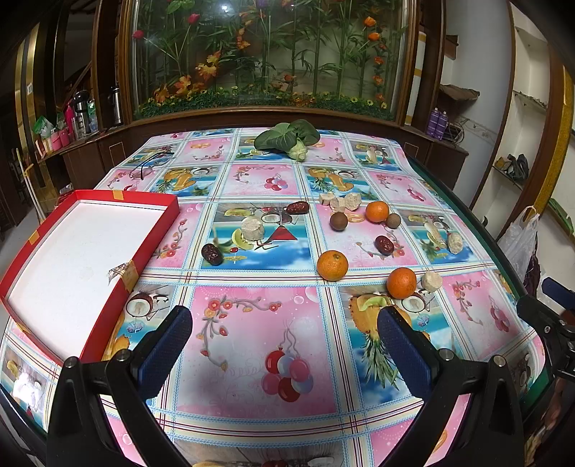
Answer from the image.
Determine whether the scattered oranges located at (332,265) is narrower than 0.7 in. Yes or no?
No.
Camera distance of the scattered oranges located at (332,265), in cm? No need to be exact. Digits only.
21
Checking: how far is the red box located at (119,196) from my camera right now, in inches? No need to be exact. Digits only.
11
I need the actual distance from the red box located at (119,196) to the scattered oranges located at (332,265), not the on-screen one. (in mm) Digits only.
340
